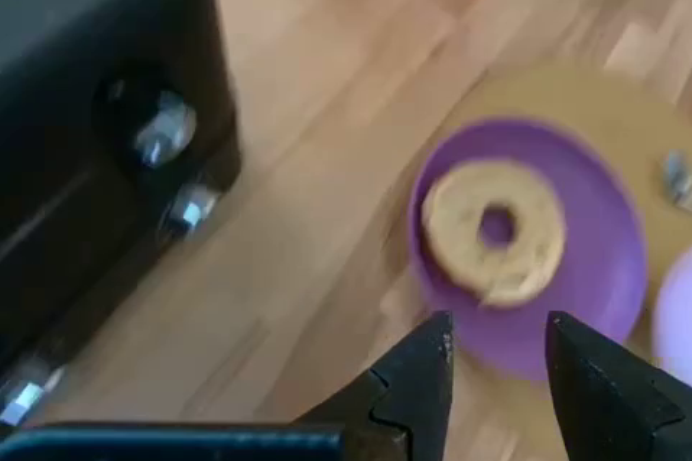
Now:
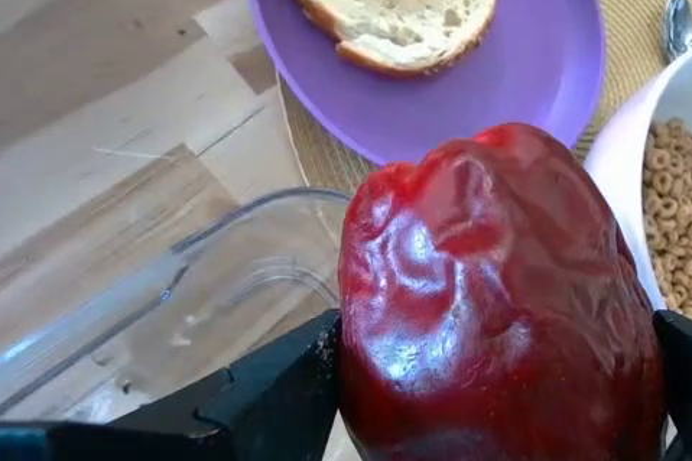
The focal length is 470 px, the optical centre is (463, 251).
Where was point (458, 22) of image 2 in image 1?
[544, 250]
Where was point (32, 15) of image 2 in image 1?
[295, 350]
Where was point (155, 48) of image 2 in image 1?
[363, 340]
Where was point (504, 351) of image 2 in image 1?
out of view
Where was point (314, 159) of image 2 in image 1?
[475, 377]
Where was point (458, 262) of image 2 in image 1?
out of view
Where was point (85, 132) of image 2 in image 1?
hidden
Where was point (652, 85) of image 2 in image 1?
out of view
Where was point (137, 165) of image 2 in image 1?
hidden
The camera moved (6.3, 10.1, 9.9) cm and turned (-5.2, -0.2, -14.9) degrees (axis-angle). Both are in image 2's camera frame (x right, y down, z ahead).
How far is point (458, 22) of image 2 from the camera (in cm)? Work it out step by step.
Match in image 1: (544, 250)
Lens distortion: small
Without the rotation = (544, 250) rotated by (5.2, 0.2, 14.9) degrees = (549, 229)
Shift in y = 229 - 22 = 207 px
Pixels from centre = 229 - 251 = -22 px
Depth = (focal length × move down - pixels from centre × move ahead) / shift = (470 × 10.1 - (-22) × 9.9) / 207 = (4747 - (-217.8)) / 207 = 4964.8 / 207 = 24.0 cm
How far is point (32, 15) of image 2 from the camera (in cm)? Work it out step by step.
Match in image 1: (295, 350)
Lens distortion: small
Without the rotation = (295, 350) rotated by (5.2, 0.2, 14.9) degrees = (284, 261)
Shift in x = 284 - 32 = 252 px
Pixels from centre = 284 - 463 = -179 px
Depth = (focal length × move right - pixels from centre × move ahead) / shift = (470 × 6.3 - (-179) × 9.9) / 252 = (2961 - (-1772.1)) / 252 = 4733.1 / 252 = 18.8 cm
